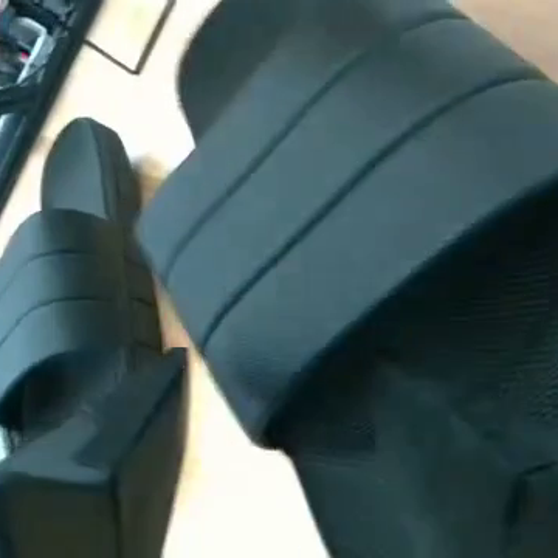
> The slide near column 413, row 233 - up or down from the tool axis in the wrist image?
up
> Do we move right or left to line up with the slide near column 413, row 233?
right
